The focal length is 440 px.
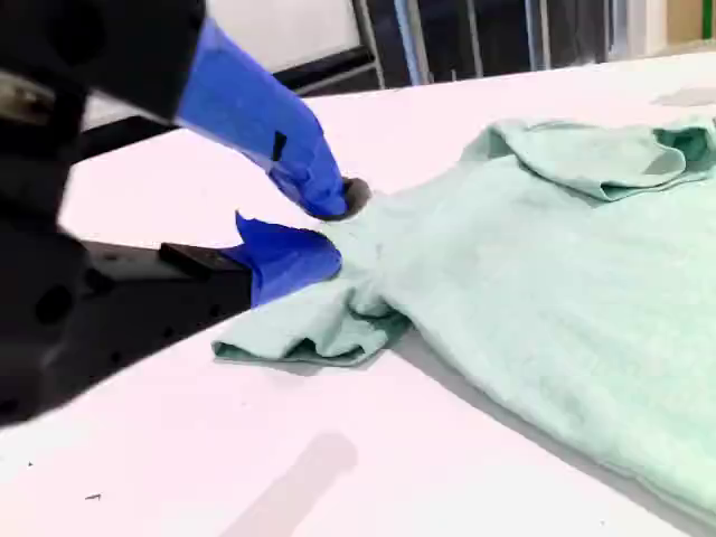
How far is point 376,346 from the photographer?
0.526 ft

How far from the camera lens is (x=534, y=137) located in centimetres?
25.7

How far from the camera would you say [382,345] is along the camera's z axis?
0.529ft

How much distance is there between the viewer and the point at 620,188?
19.8 centimetres
